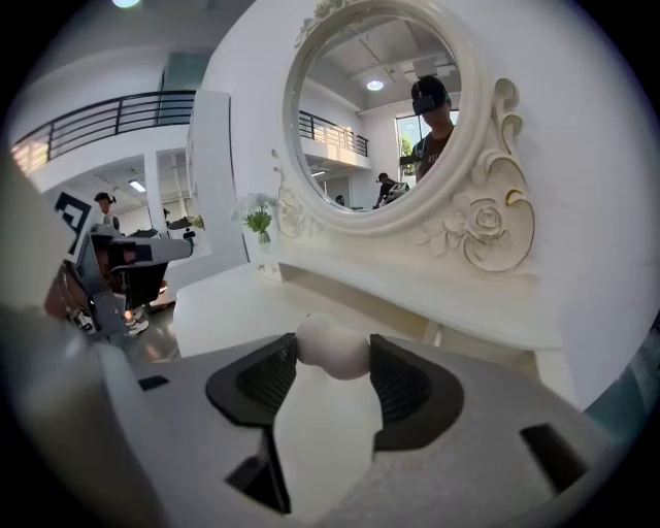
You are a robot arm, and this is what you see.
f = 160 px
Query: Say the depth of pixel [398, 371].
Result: 7 centimeters.
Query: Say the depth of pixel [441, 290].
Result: 20 centimeters.
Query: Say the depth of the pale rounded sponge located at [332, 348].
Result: 10 centimeters.
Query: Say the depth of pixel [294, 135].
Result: 40 centimeters.
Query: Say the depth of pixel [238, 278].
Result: 49 centimeters.
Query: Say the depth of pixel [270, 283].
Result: 45 centimeters.
